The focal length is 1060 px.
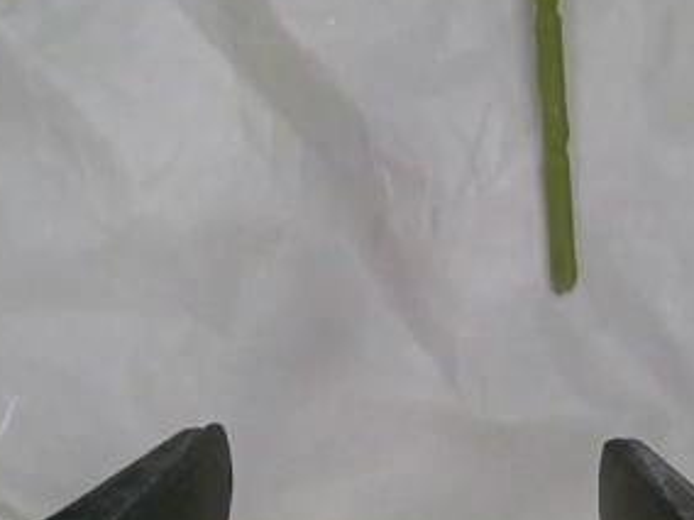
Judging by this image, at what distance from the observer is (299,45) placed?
0.25 meters

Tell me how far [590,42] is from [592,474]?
0.10m

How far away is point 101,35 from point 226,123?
0.113 feet

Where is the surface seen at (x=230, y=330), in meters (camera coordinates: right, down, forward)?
(-0.027, 0.017, 0.255)

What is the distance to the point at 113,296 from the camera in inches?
10.05

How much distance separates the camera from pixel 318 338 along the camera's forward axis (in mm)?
254

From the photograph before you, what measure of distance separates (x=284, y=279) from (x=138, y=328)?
0.120 feet

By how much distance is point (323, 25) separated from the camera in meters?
0.25

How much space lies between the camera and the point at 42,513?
261mm

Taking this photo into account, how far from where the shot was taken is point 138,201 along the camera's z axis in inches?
9.96

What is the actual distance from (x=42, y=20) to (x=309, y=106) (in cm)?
6.3

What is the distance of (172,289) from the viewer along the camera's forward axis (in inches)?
10.02

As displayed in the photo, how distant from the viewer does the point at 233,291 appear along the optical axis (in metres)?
0.25

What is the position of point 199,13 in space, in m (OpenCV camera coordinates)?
(-0.033, -0.057, 0.248)

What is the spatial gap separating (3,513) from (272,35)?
0.13 m

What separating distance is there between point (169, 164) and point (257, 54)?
33 millimetres

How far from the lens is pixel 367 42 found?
0.25m

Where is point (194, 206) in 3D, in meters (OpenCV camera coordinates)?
(-0.035, -0.012, 0.252)
